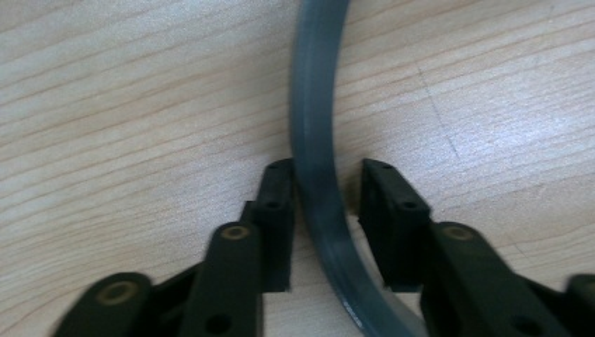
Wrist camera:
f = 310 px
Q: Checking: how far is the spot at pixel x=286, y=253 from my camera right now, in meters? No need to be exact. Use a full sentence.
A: The spot at pixel x=286, y=253 appears at a camera distance of 0.07 m.
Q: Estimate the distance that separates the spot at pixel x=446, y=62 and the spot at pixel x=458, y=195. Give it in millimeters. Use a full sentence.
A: The spot at pixel x=446, y=62 and the spot at pixel x=458, y=195 sit about 47 mm from each other.
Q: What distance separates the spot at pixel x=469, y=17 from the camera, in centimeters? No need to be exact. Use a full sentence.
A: The camera is separated from the spot at pixel x=469, y=17 by 9 cm.
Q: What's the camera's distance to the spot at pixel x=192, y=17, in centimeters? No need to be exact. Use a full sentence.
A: The distance from the camera to the spot at pixel x=192, y=17 is 9 cm.
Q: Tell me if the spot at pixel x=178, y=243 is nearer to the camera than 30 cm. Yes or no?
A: yes
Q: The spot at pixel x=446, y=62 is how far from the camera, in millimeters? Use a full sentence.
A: In camera coordinates, the spot at pixel x=446, y=62 has a depth of 97 mm.
